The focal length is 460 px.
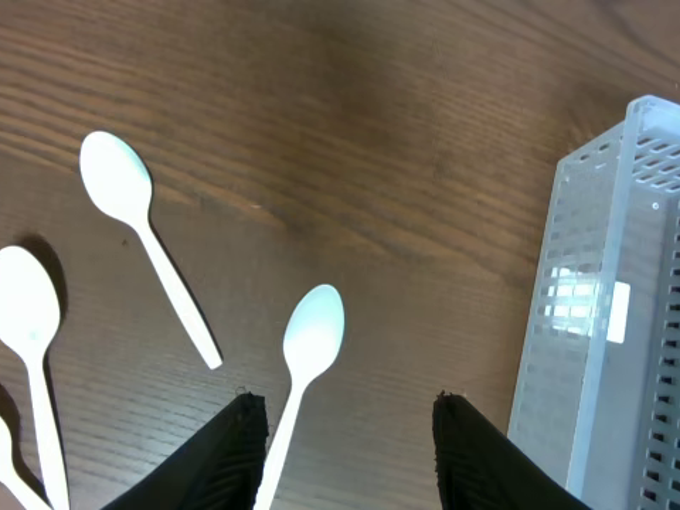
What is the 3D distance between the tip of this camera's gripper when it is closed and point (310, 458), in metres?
0.228

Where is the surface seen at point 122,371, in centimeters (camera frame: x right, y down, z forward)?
(-13.5, 7.3, 28.6)

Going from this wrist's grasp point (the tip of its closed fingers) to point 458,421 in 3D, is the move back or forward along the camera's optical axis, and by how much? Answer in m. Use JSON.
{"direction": "back", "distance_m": 0.017}

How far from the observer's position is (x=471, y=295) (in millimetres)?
329

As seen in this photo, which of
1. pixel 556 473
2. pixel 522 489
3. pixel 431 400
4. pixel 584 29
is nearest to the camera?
pixel 522 489

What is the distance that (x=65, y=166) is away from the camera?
292 mm

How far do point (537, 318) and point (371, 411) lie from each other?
134 millimetres

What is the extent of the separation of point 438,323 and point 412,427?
7.3 centimetres

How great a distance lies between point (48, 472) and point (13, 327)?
0.290 ft

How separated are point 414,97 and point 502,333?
184 mm

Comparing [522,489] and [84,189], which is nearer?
[522,489]

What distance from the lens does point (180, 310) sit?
0.959 ft

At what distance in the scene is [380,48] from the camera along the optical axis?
1.101 ft

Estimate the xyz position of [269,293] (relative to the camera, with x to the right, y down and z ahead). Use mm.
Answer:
(-46, 26, 305)

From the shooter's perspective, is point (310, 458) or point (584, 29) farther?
point (584, 29)

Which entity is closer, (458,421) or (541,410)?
(458,421)

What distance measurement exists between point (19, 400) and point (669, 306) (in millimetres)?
449

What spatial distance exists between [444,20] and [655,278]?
0.258 meters

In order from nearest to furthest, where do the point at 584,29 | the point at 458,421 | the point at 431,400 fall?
the point at 458,421
the point at 431,400
the point at 584,29

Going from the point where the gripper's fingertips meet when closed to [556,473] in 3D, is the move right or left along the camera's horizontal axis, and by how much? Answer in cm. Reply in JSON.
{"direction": "right", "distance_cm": 12.3}

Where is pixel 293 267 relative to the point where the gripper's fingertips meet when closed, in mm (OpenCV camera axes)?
(-31, -26, 215)

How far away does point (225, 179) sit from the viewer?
308 mm

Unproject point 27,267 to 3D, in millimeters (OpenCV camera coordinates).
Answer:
(-184, 7, 270)

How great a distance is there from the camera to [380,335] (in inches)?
12.42

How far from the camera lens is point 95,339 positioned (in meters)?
0.285

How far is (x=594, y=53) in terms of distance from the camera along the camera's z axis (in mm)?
367

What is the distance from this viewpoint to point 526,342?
0.330m
